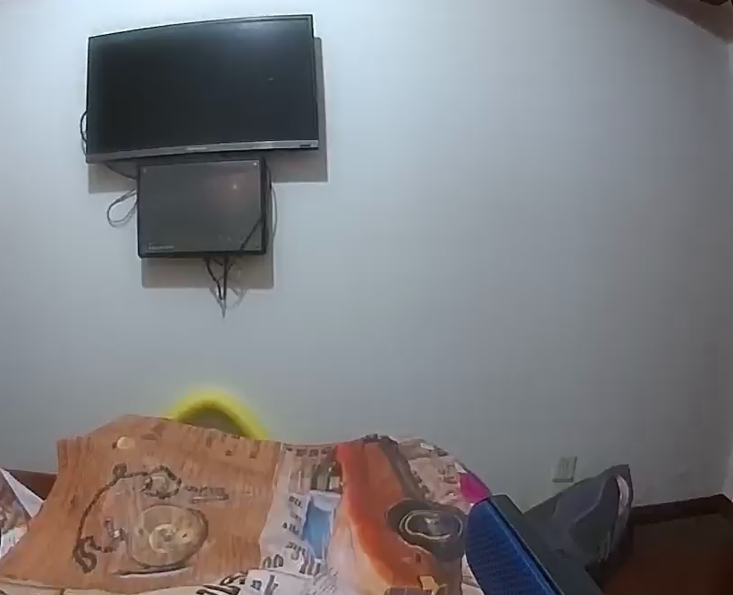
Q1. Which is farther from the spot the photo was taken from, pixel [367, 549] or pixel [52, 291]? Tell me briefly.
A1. Pixel [52, 291], I'd say.

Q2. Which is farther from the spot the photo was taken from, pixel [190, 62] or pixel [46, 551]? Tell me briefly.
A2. Pixel [190, 62], I'd say.

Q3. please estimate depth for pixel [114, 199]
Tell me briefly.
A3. Around 1.59 metres.

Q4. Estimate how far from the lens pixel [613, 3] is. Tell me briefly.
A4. Pixel [613, 3] sits about 1.68 metres away.

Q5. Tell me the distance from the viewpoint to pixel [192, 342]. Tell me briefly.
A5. I'd say 1.64 metres.

